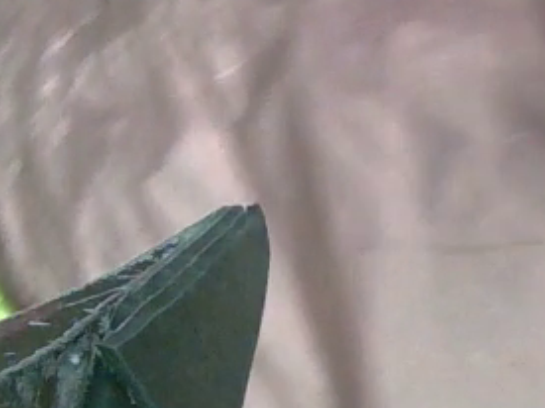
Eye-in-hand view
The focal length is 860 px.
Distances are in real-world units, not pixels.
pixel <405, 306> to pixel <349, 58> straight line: 6.8 cm
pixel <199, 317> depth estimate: 12.0 cm
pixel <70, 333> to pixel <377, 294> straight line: 14.9 cm
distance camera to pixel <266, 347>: 26.1 cm
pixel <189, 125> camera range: 26.0 cm
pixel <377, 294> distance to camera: 23.7 cm
